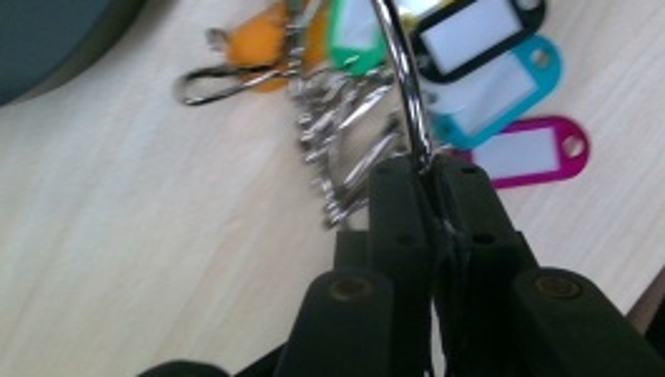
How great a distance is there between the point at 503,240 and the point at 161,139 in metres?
0.129

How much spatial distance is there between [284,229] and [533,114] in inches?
3.68

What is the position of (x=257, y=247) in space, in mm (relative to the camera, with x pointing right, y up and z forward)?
(-26, -20, 191)

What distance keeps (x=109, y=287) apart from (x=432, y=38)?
137 mm

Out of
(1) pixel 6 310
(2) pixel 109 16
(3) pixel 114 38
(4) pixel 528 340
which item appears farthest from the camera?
(1) pixel 6 310

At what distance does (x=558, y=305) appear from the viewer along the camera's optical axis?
2.64 inches

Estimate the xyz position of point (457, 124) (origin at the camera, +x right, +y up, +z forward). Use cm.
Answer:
(4.1, 2.1, 17.4)

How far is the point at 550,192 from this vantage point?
0.189 meters

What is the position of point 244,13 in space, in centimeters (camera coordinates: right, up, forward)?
(-2.7, 5.4, 16.7)

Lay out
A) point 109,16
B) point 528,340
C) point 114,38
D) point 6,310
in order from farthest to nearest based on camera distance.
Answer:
point 6,310 → point 114,38 → point 109,16 → point 528,340

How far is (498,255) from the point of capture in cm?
7.7

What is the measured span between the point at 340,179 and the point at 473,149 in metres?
0.046

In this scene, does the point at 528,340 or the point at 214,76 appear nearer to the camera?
the point at 528,340

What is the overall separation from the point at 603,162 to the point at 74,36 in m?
0.179

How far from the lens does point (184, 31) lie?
0.552 ft

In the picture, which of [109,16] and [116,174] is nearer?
[109,16]

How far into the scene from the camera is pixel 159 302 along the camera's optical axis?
19.6 centimetres

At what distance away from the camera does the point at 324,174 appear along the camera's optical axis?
181 mm

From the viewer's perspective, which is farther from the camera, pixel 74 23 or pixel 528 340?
pixel 74 23

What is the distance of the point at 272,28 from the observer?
6.61 inches

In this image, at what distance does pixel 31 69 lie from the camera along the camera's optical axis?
0.561ft

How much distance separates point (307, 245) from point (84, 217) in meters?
0.074

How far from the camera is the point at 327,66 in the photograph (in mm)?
169
